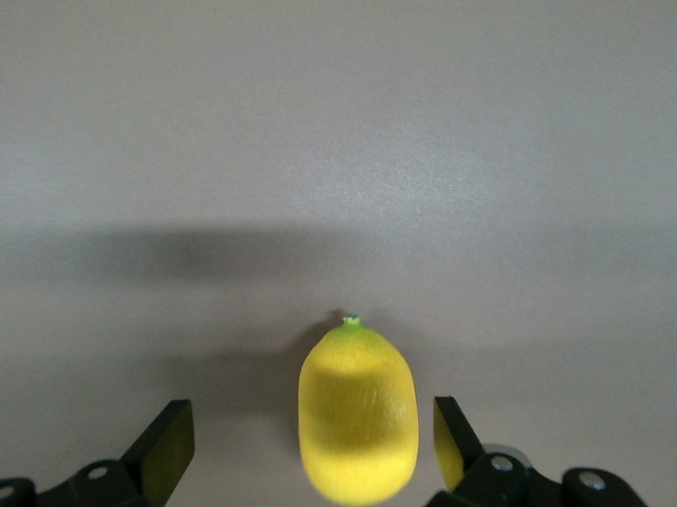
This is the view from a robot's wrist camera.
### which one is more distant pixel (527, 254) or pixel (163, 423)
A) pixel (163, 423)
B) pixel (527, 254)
B

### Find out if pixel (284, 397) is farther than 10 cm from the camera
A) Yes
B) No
A

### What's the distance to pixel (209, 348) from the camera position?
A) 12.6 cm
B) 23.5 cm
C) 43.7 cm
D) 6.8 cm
B

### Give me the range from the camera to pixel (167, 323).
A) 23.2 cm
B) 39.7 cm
A

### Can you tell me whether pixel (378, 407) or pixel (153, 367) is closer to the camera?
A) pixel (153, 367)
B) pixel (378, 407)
B

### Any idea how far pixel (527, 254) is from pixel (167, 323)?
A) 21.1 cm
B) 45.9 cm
A

